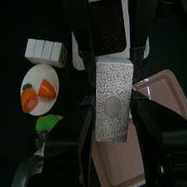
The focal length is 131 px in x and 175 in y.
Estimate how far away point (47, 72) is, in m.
0.360
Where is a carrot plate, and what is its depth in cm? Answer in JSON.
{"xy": [40, 87], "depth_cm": 32.6}
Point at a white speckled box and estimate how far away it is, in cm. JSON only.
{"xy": [113, 98], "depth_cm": 12.7}
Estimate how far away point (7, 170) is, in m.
0.312
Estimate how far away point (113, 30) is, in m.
0.353
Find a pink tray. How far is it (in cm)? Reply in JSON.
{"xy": [170, 98], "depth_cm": 32.0}
